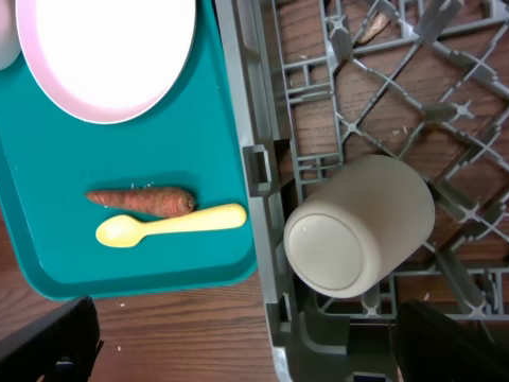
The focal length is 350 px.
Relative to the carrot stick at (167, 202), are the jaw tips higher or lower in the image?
In the image, the jaw tips appear lower than the carrot stick at (167, 202).
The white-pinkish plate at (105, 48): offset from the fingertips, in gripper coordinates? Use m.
It's 0.132 meters left, 0.058 meters up and 0.272 meters forward.
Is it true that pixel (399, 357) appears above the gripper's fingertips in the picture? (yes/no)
No.
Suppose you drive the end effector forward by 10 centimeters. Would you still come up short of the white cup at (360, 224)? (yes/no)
No
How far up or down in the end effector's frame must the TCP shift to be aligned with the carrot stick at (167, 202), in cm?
The gripper's vertical error to the carrot stick at (167, 202), expressed in its own frame, is 6.5 centimeters down.
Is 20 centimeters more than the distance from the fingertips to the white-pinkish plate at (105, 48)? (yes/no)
No
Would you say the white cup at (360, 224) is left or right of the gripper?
That's right.
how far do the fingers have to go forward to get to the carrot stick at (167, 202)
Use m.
Around 0.199 meters to go.
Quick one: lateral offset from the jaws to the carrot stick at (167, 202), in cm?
Looks like 7.0 centimeters left.
